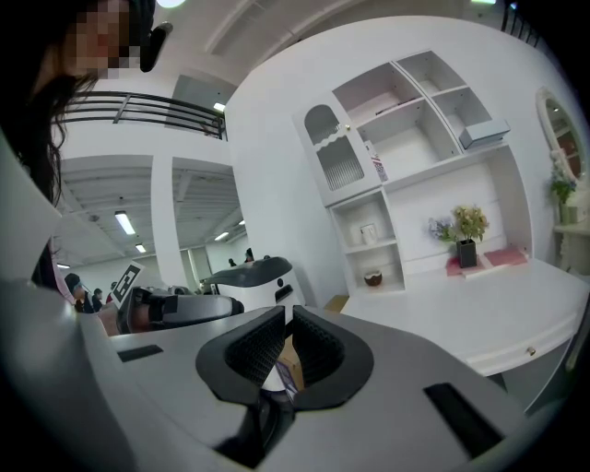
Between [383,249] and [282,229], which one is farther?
[282,229]

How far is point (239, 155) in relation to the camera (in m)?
1.57

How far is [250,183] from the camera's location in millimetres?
1495

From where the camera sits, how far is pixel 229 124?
169.5 centimetres

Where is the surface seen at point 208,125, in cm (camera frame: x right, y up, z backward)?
(-133.9, 174.8, -166.8)

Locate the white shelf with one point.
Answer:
(433, 171)

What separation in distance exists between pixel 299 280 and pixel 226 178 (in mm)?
2019

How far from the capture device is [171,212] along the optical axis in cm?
104.3

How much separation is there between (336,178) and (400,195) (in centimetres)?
41.7

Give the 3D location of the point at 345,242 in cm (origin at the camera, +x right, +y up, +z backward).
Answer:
(29.3, -4.2, -74.7)

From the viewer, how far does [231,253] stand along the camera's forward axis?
5717 mm

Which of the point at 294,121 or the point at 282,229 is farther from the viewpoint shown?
the point at 282,229

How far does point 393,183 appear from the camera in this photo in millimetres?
550

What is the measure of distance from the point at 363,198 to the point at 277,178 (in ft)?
2.73

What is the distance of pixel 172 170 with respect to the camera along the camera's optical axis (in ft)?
4.26

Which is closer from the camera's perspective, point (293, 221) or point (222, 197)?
point (293, 221)

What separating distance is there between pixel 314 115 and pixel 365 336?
97.7 cm

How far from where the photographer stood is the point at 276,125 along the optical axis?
1.15 metres
